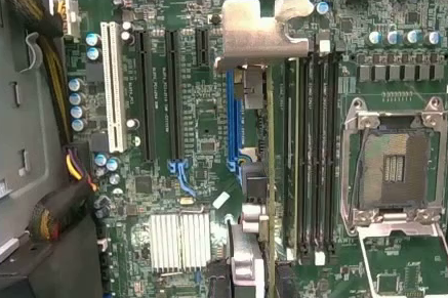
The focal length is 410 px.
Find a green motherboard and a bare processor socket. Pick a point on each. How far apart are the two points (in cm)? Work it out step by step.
Green motherboard: at (195, 120), depth ~ 28.5 cm
Bare processor socket: at (395, 166), depth ~ 29.3 cm
Gap across the image ~ 14.8 cm
Depth gap = 29.3 - 28.5 = 0.8 cm
Total distance = sqrt(gap across the image**2 + depth gap**2) = sqrt(14.8**2 + 0.8**2) = 14.8 cm
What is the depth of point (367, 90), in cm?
28.3
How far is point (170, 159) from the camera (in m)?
0.29
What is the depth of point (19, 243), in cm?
21.7
